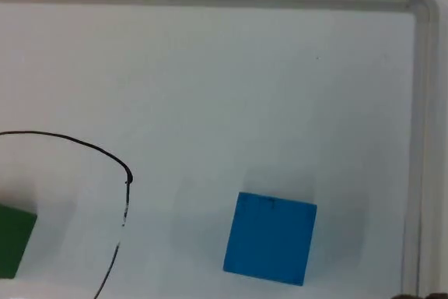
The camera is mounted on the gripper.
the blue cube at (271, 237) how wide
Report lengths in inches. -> 1.9 in
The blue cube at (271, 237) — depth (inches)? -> 11.2 in
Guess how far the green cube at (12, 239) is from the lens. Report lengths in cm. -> 34.2 cm
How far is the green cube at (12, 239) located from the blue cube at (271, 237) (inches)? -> 7.5 in
